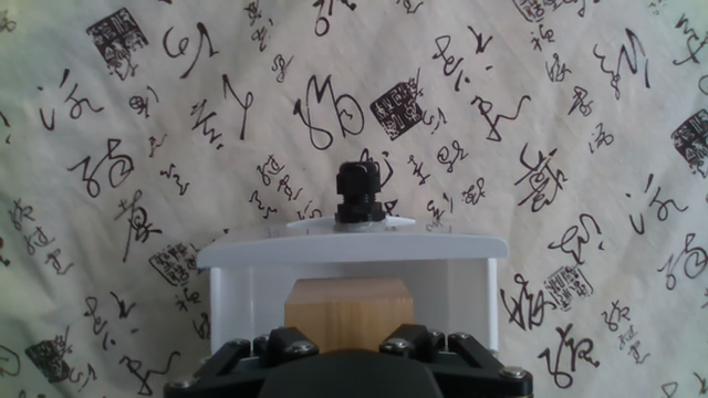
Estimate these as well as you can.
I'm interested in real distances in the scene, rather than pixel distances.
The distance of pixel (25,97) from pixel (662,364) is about 0.48 m.
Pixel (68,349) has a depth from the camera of 0.34 m.
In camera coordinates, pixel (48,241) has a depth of 0.33 m.
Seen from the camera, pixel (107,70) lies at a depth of 0.33 m.
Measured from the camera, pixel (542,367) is 0.37 m away.
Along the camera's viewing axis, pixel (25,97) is 0.33 m out.
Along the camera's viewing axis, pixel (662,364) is 0.37 m out.
